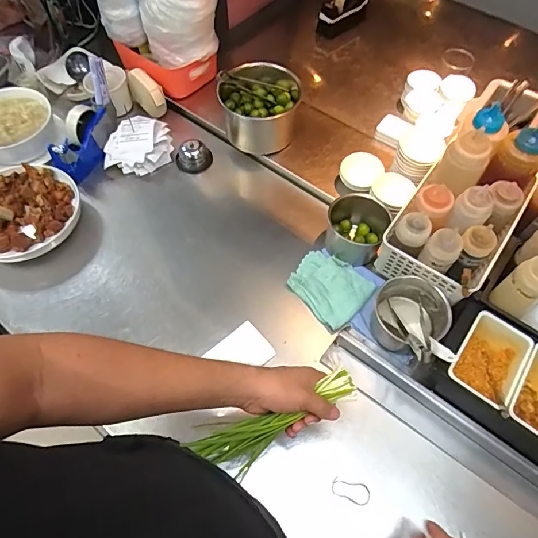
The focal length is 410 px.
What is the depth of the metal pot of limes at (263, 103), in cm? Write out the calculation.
Edge pixels: (258, 61), (258, 156)
Real size ≈ 20.8 cm
Size in pixels = 156 - 61 = 95 px
Depth = focal length × real size / size in pixels = 410 × 20.8 / 95 = 89.8 cm
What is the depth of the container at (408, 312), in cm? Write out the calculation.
Edge pixels: (417, 277), (418, 360)
Real size ≈ 13.6 cm
Size in pixels = √((418 - 417)² + (360 - 277)²) = 83 px
Depth = focal length × real size / size in pixels = 410 × 13.6 / 83 = 67.2 cm
